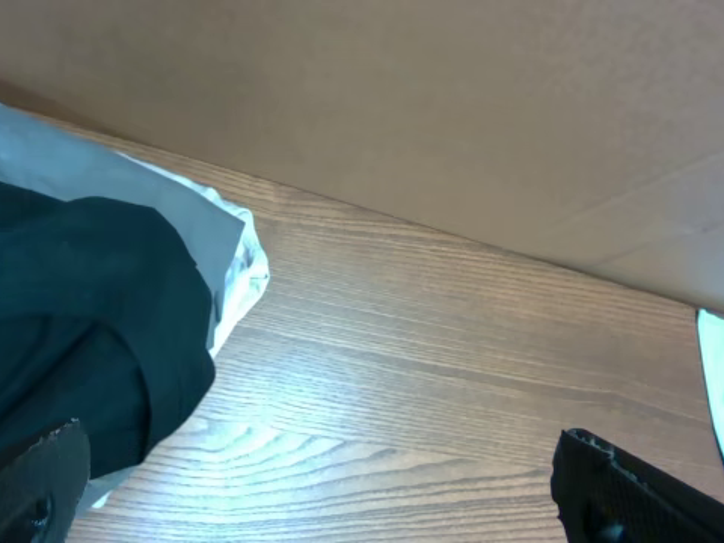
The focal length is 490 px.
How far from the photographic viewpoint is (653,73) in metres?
0.343

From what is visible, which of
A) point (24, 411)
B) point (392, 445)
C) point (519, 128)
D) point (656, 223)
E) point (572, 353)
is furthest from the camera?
point (572, 353)

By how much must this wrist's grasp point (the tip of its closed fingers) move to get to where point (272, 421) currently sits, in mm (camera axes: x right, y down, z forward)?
(-75, 105, 353)

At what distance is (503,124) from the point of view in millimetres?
403

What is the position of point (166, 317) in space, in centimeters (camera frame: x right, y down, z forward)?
(-12.1, 2.9, 29.5)

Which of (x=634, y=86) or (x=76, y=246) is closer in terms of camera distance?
(x=76, y=246)

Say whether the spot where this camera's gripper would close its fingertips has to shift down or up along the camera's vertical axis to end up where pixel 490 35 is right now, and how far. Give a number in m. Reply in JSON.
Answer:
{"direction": "up", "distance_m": 0.186}

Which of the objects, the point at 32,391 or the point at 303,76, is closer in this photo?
the point at 32,391

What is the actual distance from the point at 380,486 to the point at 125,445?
0.848ft

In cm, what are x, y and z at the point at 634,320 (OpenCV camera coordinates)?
(37.0, 6.7, 69.5)

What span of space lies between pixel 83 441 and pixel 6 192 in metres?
0.269

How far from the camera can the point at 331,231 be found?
541 mm

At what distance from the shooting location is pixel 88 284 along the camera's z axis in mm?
287

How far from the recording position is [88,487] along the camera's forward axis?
32.9cm

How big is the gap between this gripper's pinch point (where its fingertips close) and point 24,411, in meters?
0.258

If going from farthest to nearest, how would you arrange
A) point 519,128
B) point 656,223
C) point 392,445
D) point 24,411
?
1. point 656,223
2. point 392,445
3. point 519,128
4. point 24,411

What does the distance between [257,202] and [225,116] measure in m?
0.112

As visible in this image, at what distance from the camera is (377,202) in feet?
1.808

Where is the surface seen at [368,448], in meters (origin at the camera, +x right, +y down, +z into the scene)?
(0.006, 0.173, 0.479)

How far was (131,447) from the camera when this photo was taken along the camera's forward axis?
0.998 feet

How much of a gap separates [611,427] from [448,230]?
1.024 feet

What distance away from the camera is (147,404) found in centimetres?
29.5

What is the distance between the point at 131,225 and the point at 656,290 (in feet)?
2.311

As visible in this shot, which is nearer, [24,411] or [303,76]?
[24,411]

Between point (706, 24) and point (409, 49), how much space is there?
0.574ft

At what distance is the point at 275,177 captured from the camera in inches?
20.33

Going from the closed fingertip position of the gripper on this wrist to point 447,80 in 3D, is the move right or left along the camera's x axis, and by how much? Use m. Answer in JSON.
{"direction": "right", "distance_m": 0.070}
